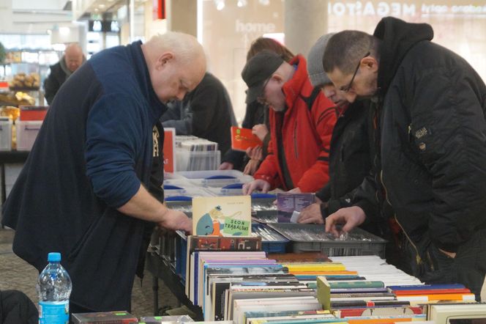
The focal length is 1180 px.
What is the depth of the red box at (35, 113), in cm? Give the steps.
Opposite edges: (19, 113), (46, 113)
Actual size ≈ 26.2 cm
Size in the image = 46 − 19 = 27 px
Depth = focal length × actual size ÷ size in the image = 1180 × 26.2 ÷ 27 = 1145.0 cm
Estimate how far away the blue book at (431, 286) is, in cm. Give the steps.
Opposite edges: (387, 287), (464, 286)
Actual size ≈ 22.9 cm
Size in the image = √((464 − 387)² + (287 − 286)²) = 77 px
Depth = focal length × actual size ÷ size in the image = 1180 × 22.9 ÷ 77 = 350.9 cm
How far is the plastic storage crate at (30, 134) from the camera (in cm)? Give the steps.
Opposite edges: (28, 120), (28, 151)
Actual size ≈ 29.7 cm
Size in the image = 151 − 120 = 31 px
Depth = focal length × actual size ÷ size in the image = 1180 × 29.7 ÷ 31 = 1130.5 cm
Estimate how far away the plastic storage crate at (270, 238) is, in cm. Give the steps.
Opposite edges: (251, 228), (287, 250)
Actual size ≈ 17.4 cm
Size in the image = √((287 − 251)² + (250 − 228)²) = 42 px
Depth = focal length × actual size ÷ size in the image = 1180 × 17.4 ÷ 42 = 488.9 cm
